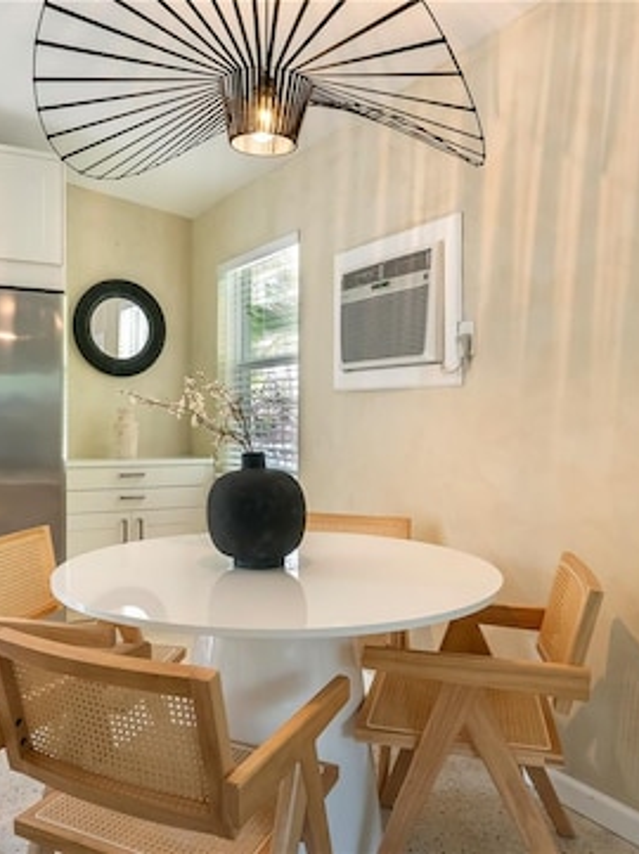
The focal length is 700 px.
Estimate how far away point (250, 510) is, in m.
1.712
